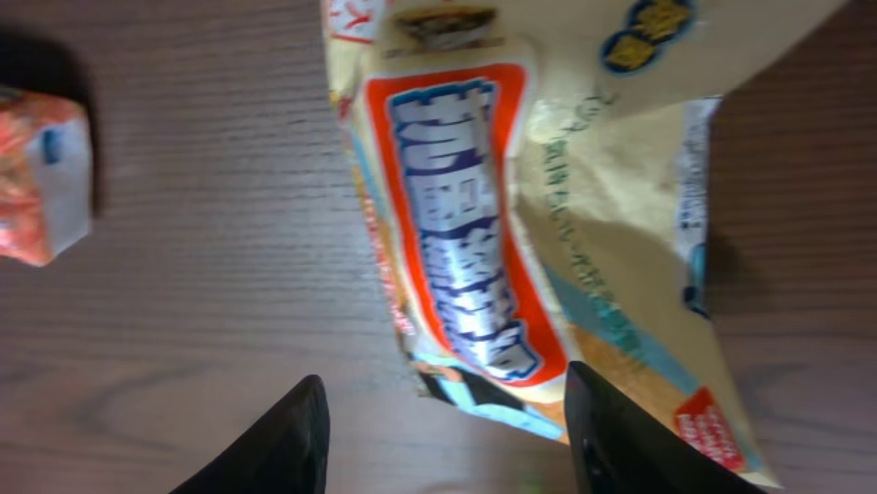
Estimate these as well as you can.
Prompt: Report fingertip-to-packet seen at (x=44, y=122) range. I need it in cm.
Response: 14.5

